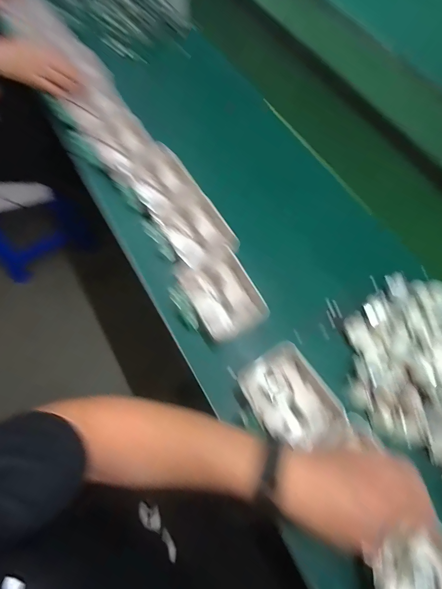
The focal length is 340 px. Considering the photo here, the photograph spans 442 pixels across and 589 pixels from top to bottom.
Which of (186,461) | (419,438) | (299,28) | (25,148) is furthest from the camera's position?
(25,148)

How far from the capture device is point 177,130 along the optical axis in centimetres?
80.7

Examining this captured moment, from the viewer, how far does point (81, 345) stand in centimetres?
135.1

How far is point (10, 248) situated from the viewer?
1.285 m

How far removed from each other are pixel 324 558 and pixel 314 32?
39.22 inches

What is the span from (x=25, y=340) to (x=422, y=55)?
4.864 feet

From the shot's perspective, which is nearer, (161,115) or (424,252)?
(424,252)

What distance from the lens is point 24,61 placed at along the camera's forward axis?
69.6 cm

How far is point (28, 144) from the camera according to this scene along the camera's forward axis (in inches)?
41.49

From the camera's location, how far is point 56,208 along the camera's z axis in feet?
4.155

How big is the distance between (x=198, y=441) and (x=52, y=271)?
3.958 ft

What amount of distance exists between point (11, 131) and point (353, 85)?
3.143 ft

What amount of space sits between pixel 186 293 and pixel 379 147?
596mm

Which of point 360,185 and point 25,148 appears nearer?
point 360,185

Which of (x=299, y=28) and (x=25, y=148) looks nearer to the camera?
(x=299, y=28)

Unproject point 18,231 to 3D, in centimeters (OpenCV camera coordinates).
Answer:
(-77.3, -23.9, 127.5)

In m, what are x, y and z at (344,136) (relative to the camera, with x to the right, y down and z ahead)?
(0.301, -0.383, 0.814)

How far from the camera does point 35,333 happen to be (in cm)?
129.5

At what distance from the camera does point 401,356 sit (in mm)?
490

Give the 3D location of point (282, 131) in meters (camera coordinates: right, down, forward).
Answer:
(0.154, -0.409, 0.839)

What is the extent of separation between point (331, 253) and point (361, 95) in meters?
0.374

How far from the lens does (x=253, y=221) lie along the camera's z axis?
90.4 centimetres

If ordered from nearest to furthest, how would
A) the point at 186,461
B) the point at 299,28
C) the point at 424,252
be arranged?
the point at 186,461 < the point at 424,252 < the point at 299,28
